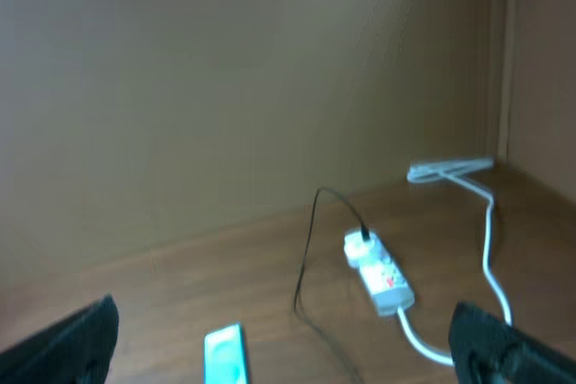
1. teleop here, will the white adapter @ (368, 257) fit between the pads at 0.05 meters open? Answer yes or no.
No
